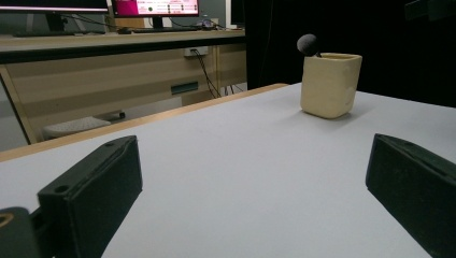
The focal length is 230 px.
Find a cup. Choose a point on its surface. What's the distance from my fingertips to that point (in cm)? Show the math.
Where the fingertips would meet: at (248, 144), depth ≈ 11.4 cm
Cup: at (329, 85), depth ≈ 40.4 cm
Ahead = object depth − fingertip depth = 40.4 − 11.4 = 29.0 cm
Right of the fingertips ≈ 16.6 cm
Down from the fingertips ≈ -8.4 cm
Total distance = √(ahead² + right² + down²) = √(29.0² + 16.6² + (-8.4)²) = 34.5 cm
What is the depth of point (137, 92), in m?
1.418
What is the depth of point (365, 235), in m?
0.196
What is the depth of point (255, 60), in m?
1.482
